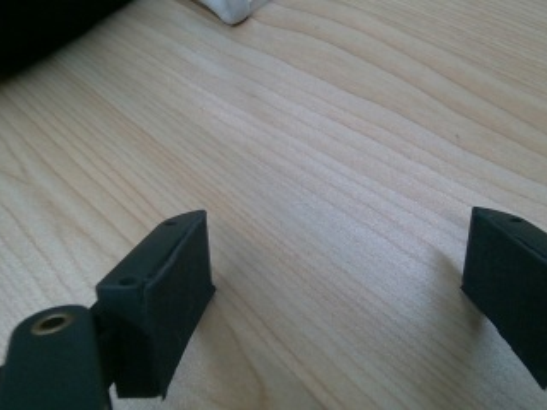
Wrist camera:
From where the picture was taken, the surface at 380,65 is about 144 mm away.
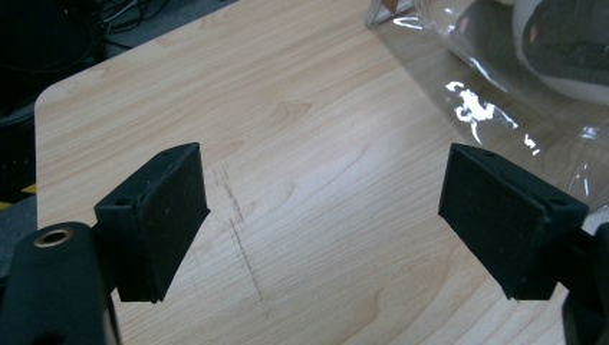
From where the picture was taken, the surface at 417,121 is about 251 mm away.
